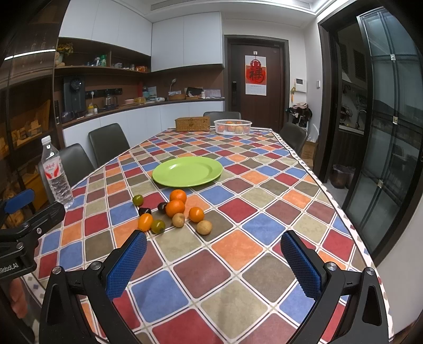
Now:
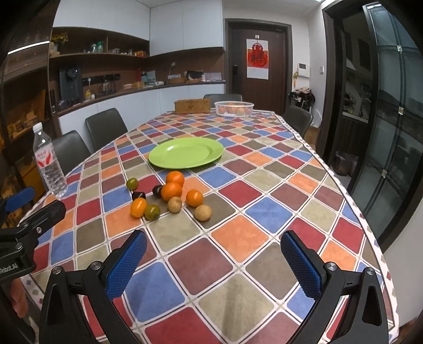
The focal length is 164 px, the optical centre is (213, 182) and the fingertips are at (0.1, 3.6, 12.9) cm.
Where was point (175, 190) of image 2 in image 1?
[179, 207]
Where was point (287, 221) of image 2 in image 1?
[280, 234]
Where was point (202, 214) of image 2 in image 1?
[203, 228]
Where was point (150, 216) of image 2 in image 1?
[156, 230]
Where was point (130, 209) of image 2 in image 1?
[138, 224]
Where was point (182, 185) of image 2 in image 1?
[184, 203]
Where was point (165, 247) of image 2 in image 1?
[170, 258]
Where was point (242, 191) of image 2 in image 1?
[239, 208]
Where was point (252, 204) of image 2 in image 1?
[249, 219]
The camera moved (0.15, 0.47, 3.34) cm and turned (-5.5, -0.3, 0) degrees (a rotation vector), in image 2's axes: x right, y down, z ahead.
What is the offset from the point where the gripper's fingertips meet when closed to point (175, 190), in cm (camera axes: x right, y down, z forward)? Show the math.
Same point in image 1: (179, 207)
Lens distortion: small
Corrected for the turn = (179, 207) rotated by (5.5, 0.3, 0) degrees = (180, 191)
Disparity in x = 180 - 175 = 5 px, too small to triangulate
Depth by eye: about 28.8 cm
Right of the camera: about -6.8 cm
Down from the camera: about 1.5 cm
From the fingertips = (right, down, depth) - fingertips = (-6.8, 1.5, 28.8) - (0.1, 3.6, 12.9) = (-6.9, -2.1, 15.9) cm
If I closed now, would that point be between the fingertips? no
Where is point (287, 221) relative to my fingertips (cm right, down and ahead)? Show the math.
Same point in image 1: (280, 234)
Lens distortion: too large to triangulate
Depth by eye: about 25.7 cm
Right of the camera: about 12.7 cm
Down from the camera: about 6.7 cm
From the fingertips = (right, down, depth) - fingertips = (12.7, 6.7, 25.7) - (0.1, 3.6, 12.9) = (12.6, 3.1, 12.8) cm
If I closed now, would that point be between the fingertips? no
